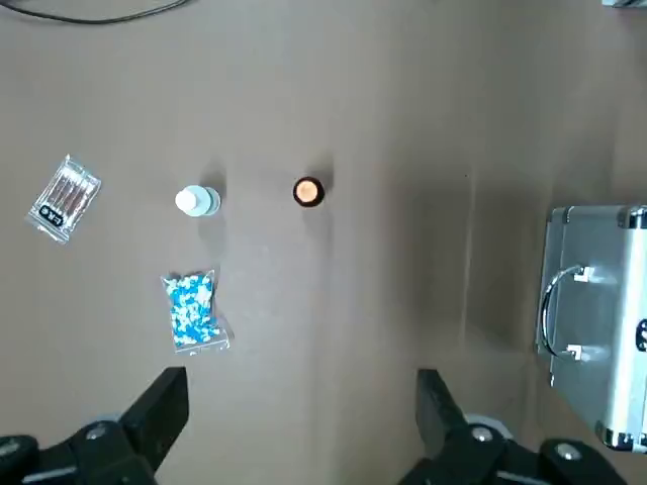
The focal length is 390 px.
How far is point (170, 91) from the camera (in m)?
0.626
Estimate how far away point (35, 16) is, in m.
0.616
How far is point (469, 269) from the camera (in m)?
0.651
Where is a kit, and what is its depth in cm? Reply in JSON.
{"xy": [595, 343], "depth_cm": 43.9}
